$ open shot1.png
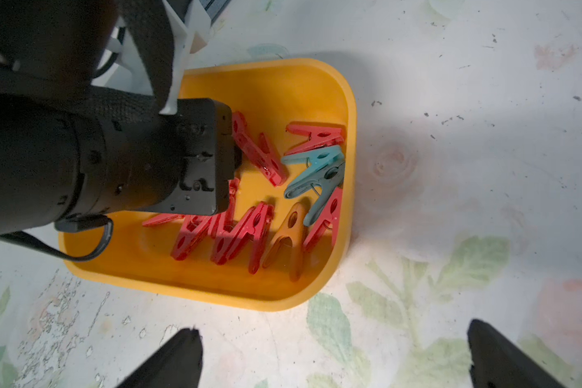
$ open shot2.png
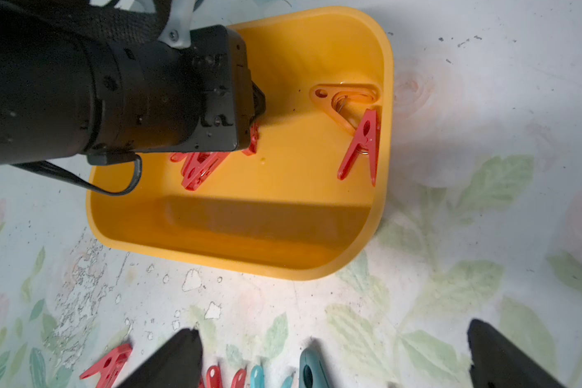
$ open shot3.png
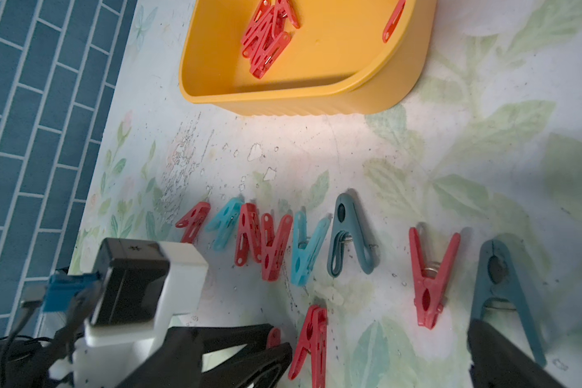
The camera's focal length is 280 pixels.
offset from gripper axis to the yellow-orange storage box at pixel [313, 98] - Left by 0.4 inches / up by 1.9 inches
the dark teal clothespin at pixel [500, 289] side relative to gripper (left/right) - Right
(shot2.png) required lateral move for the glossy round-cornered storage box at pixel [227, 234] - Left
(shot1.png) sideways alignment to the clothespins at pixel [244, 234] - Left by 2.9 inches
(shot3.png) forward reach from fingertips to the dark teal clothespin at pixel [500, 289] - 1.8 inches
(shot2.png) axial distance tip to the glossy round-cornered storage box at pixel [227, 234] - 5.5 inches
